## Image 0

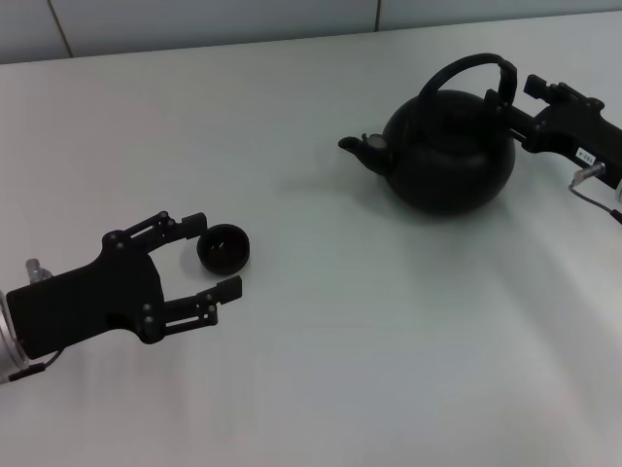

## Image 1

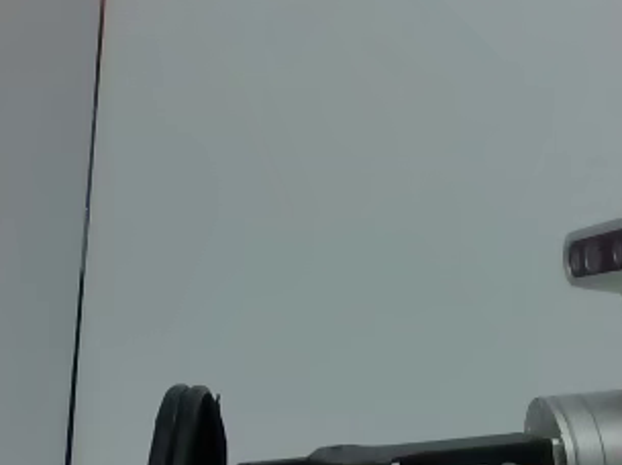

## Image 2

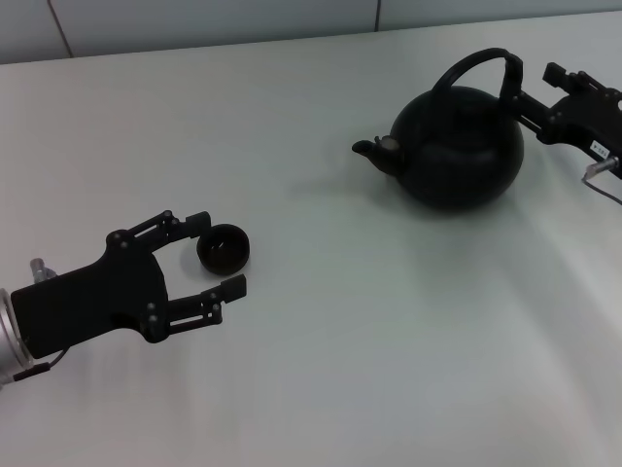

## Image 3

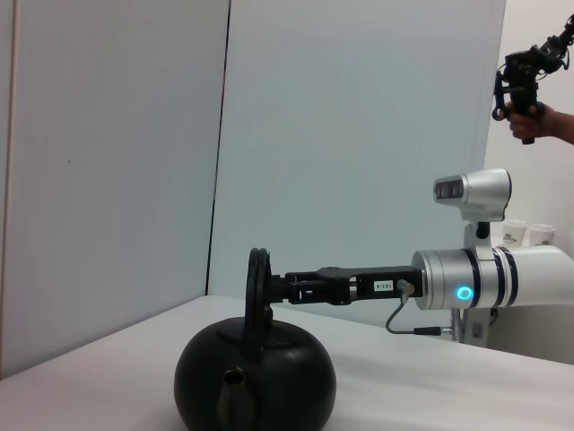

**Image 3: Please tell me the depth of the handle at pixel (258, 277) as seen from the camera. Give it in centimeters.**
Roughly 43.4 cm.

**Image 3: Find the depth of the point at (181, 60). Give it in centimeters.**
The depth is 72.9 cm.

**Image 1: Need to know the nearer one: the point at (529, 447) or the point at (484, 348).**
That's the point at (529, 447).

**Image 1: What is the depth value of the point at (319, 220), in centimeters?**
82.6 cm from the camera.

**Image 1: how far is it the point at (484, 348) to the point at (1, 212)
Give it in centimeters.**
Somewhere around 31.6 cm.

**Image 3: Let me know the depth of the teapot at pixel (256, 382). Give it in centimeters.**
It's roughly 38.1 cm from the lens.

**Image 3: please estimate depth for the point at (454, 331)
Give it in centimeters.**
It's about 77.4 cm away.

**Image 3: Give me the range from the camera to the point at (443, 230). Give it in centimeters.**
Estimated at 76.5 cm.

